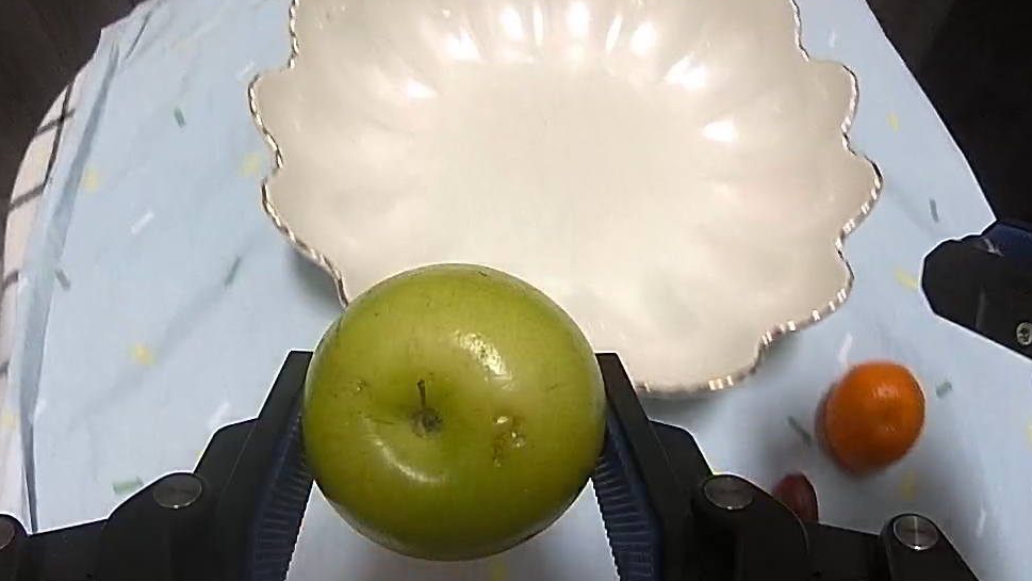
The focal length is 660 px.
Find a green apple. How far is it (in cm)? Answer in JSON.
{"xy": [456, 403], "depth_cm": 8.6}
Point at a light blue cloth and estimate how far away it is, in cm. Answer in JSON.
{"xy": [166, 297], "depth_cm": 29.3}
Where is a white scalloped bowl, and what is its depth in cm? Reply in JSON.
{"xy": [562, 106], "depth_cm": 35.5}
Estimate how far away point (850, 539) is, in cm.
6.4
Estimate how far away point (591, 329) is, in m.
0.28
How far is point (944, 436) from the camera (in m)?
0.24
